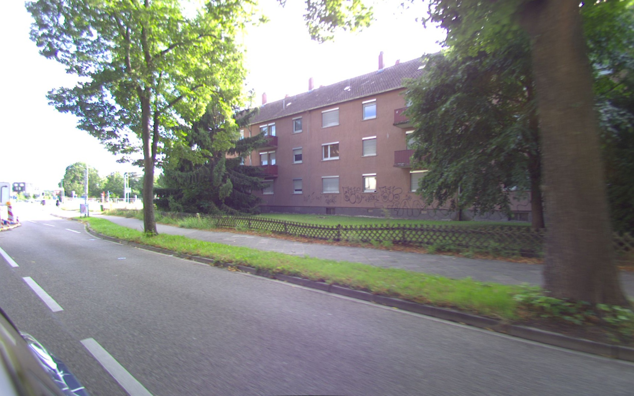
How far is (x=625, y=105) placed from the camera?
28.2 ft

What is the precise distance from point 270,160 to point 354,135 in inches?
406

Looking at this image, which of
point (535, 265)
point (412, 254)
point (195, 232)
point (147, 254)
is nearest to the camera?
point (535, 265)

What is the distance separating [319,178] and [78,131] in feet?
63.0

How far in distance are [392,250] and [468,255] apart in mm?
1969

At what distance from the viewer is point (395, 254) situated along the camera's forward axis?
889 centimetres

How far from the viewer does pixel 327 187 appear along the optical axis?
92.1ft

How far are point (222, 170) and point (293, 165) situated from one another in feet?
27.6

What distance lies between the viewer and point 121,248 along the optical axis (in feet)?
39.1

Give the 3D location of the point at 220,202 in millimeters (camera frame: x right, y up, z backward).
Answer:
(-7026, -389, -25297)

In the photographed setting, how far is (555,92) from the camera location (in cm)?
404

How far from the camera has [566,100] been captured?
12.8 feet

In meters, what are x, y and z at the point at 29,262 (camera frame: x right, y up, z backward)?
(-7.46, -1.69, -8.71)

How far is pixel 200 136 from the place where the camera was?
90.2 feet

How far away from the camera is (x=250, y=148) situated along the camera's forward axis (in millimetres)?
27257

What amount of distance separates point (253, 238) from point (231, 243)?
1.43m

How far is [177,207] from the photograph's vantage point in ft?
78.2

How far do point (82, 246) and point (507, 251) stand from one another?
46.5ft

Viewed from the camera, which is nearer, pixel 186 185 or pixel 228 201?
pixel 186 185

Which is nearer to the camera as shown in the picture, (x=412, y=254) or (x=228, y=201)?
(x=412, y=254)

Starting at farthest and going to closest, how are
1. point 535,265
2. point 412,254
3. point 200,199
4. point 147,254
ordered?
point 200,199 > point 147,254 > point 412,254 > point 535,265

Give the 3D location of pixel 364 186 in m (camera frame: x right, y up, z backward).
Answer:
(4.05, 0.80, -25.61)
